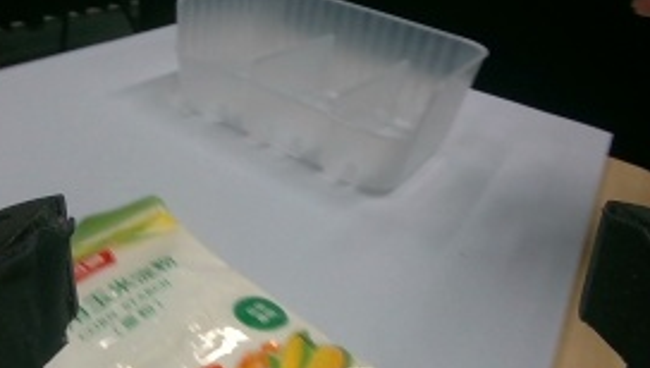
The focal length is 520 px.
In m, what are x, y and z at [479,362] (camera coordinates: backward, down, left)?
(-0.273, 0.092, -0.079)

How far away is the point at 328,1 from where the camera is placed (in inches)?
19.35

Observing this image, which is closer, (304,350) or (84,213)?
(304,350)

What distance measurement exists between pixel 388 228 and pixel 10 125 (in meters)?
0.297

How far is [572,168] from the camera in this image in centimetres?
48.2

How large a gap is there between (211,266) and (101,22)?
8.224ft

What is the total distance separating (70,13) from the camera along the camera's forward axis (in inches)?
92.46

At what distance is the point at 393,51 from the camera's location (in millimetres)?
474

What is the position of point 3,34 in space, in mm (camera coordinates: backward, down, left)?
(-2121, -643, 1379)

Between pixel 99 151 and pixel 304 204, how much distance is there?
15.9 cm

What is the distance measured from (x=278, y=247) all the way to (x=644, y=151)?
52.0 centimetres

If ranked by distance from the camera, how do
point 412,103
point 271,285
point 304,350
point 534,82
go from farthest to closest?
point 534,82 > point 412,103 > point 271,285 > point 304,350

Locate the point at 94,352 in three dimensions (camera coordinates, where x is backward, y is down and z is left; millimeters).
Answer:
(-200, 68, 93)

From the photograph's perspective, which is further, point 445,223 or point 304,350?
point 445,223

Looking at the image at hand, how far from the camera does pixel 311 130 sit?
38.8cm

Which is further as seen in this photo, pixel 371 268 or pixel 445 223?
pixel 445 223

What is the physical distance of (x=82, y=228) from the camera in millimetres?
283

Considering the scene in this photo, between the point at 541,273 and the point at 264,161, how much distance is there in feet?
0.688

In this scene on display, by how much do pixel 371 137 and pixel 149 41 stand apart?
1.119 ft

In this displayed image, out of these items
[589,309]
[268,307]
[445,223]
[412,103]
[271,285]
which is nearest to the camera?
[589,309]

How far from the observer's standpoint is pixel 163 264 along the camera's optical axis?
248 millimetres

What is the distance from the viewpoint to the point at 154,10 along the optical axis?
5.215 ft

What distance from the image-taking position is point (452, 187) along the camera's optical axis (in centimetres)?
42.0
